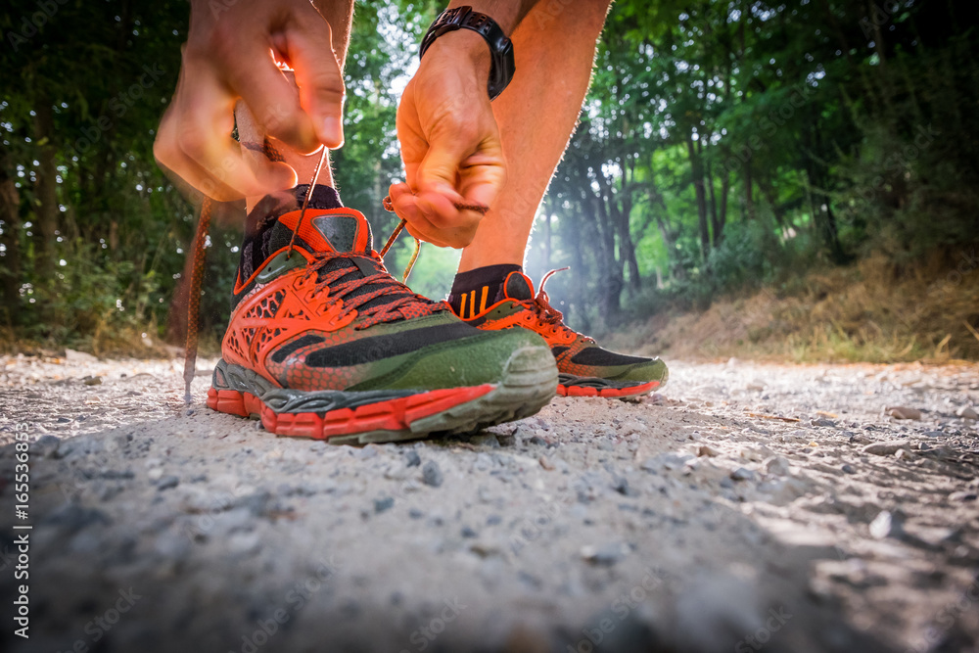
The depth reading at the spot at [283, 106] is thirty-two centimetres.
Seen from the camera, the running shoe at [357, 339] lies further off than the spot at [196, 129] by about seven centimetres.
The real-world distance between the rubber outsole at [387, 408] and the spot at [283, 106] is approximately twenty centimetres.
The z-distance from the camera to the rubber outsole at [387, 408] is thirty-seven centimetres.
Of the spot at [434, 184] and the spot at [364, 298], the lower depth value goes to the spot at [434, 184].
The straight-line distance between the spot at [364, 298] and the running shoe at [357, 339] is four centimetres.
